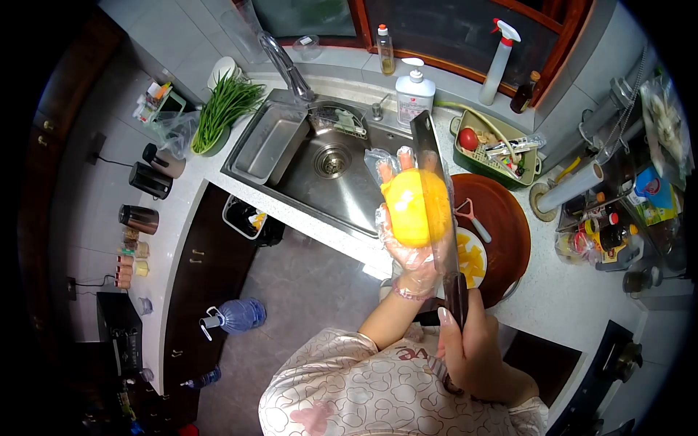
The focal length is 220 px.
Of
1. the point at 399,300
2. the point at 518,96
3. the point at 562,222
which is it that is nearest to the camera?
the point at 399,300

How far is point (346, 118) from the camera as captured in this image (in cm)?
82.6

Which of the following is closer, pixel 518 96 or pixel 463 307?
pixel 463 307

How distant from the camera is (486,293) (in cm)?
53.8

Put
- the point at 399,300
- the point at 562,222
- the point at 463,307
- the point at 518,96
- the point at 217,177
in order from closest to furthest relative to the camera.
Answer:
the point at 463,307, the point at 399,300, the point at 518,96, the point at 562,222, the point at 217,177

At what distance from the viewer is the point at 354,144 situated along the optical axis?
37.81 inches

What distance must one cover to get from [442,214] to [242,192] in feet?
2.519

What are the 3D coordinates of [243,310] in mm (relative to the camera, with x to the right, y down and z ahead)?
(-778, 576, 1260)

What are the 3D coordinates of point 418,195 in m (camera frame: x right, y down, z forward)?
(0.066, -0.034, 0.248)

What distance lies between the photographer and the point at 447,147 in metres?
0.691

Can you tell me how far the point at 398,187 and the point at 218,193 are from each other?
1.070 meters

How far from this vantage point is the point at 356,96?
2.576 feet

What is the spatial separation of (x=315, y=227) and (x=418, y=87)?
531 millimetres

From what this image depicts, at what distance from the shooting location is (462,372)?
168mm

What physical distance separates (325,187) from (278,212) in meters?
0.284

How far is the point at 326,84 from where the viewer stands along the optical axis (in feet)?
2.588

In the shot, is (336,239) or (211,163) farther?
(211,163)

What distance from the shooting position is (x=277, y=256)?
5.052 feet

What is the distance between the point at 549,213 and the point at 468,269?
0.399 meters

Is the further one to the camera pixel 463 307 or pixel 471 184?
pixel 471 184

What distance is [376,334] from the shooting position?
1.177 ft

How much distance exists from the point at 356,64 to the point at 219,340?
191.9cm

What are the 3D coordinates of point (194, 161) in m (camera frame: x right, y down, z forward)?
(-0.836, -0.318, 0.864)
